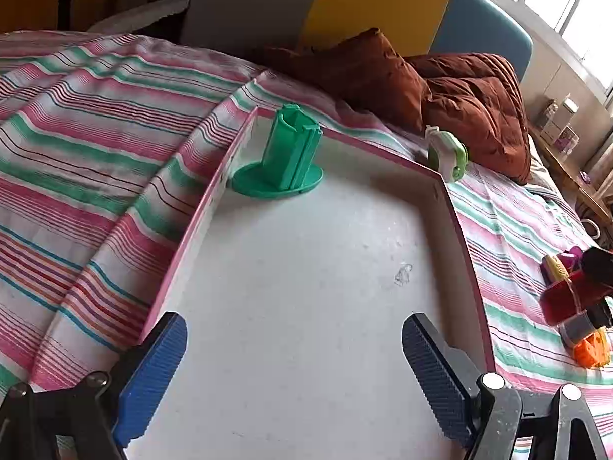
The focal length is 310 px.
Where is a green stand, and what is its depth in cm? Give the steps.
Pixel: (286, 172)
Endpoints: (262, 198), (315, 121)
Apparent size = sqrt((315 - 262)**2 + (198 - 121)**2) = 93 px
Actual size ~ 6.6 cm
Depth = focal length * actual size / apparent size = 310 * 6.6 / 93 = 22.0 cm
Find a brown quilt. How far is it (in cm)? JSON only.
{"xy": [475, 100], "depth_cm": 43.7}
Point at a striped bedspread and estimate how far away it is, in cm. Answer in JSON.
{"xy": [54, 163], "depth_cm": 19.2}
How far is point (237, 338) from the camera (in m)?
0.151
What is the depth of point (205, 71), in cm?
34.6
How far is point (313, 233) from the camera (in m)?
0.215
